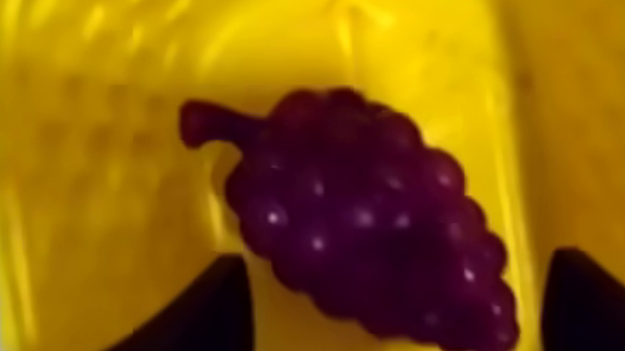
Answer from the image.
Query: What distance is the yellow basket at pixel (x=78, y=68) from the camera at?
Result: ~7.8 inches
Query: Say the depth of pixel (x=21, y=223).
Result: ~6.6 inches
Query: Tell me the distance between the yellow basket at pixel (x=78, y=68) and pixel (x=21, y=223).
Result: ~2.2 inches
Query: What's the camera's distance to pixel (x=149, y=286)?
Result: ~8.9 inches
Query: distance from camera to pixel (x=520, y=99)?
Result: ~9.6 inches
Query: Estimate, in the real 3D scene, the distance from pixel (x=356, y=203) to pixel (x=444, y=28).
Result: ~3.5 inches
